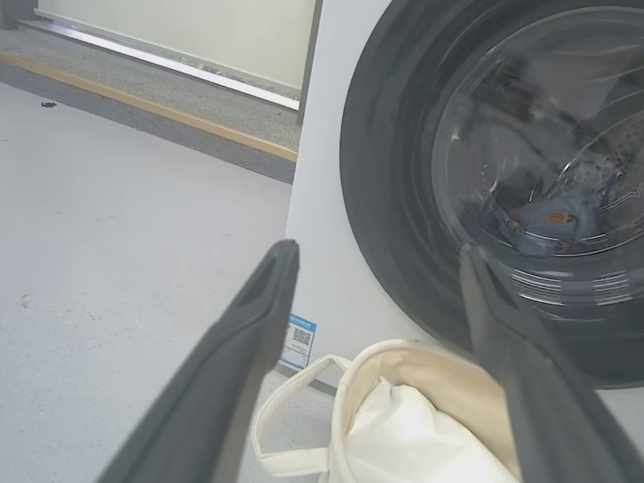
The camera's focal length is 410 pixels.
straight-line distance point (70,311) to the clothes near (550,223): 32.3 in
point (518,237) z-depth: 19.8 in
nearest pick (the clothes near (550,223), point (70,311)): the clothes near (550,223)
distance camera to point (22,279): 34.2 in
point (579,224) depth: 18.7 in
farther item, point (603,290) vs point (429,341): point (429,341)
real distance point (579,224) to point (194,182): 41.2 in
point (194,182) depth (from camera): 49.2 in
